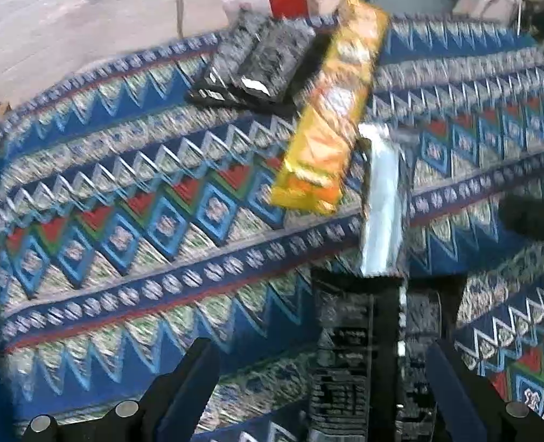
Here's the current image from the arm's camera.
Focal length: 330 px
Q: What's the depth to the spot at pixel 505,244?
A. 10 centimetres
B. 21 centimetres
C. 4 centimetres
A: B
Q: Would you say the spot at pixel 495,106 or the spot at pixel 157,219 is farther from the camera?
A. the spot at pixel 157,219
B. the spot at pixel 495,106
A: B
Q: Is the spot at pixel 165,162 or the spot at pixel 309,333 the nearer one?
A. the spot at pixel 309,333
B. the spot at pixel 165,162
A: A
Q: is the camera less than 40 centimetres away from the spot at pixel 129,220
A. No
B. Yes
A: B
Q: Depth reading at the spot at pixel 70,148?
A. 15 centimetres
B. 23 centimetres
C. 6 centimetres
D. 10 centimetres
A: B
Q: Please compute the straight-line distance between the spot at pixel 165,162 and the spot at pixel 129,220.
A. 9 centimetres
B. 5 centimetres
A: B
